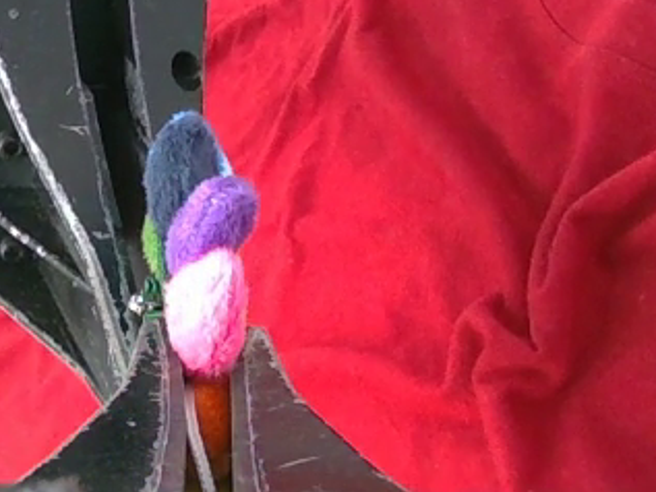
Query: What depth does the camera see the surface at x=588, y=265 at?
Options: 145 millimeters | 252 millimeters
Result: 252 millimeters
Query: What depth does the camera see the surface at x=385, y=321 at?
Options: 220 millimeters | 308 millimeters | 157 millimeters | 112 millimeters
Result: 308 millimeters
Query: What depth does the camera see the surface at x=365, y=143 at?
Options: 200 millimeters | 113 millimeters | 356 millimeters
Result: 356 millimeters
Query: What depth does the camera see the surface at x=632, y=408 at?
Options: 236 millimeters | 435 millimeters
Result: 236 millimeters
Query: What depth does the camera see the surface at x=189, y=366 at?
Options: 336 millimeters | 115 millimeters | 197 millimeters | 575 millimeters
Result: 115 millimeters
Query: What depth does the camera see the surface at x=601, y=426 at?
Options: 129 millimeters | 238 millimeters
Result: 238 millimeters
